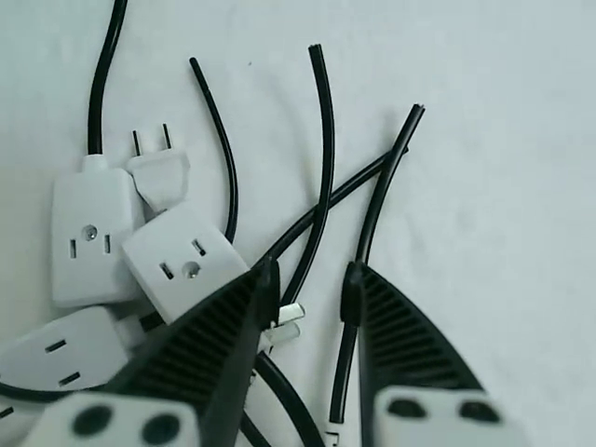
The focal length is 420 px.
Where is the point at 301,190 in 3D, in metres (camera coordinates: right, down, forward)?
(-0.002, -0.015, 0.183)

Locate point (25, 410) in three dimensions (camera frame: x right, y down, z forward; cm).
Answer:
(-9.2, 6.1, 13.7)

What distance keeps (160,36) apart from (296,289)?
13.2cm

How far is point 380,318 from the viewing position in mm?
108

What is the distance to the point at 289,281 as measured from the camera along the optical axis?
0.569 ft

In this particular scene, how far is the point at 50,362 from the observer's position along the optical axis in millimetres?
143

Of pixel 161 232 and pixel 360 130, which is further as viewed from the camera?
pixel 360 130

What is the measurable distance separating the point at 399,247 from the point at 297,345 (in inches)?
2.33

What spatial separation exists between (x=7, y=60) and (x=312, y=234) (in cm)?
16.0

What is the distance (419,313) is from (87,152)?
0.153 meters

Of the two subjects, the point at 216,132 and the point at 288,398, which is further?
the point at 216,132

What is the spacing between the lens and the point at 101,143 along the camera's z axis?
0.177m

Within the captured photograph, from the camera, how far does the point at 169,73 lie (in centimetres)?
19.2

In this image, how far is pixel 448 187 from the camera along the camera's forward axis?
18.6 cm

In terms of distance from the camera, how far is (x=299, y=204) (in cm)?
18.1

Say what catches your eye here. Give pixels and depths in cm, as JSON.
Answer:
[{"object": "small white two-prong plug", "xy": [158, 178], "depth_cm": 16.9}]

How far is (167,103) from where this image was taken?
18.8 centimetres
